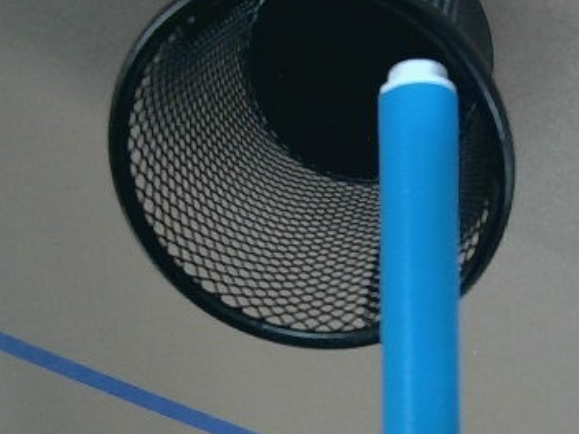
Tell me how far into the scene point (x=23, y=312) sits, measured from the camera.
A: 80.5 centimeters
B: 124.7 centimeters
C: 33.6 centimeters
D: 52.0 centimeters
C: 33.6 centimeters
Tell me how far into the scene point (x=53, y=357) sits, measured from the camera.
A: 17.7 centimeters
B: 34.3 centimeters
B: 34.3 centimeters
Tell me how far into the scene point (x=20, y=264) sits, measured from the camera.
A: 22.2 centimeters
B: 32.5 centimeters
B: 32.5 centimeters
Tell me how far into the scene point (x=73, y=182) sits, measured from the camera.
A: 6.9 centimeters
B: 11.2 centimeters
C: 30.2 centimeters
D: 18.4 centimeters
C: 30.2 centimeters
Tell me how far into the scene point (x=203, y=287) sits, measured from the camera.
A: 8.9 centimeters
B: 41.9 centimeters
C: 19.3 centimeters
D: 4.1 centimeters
C: 19.3 centimeters
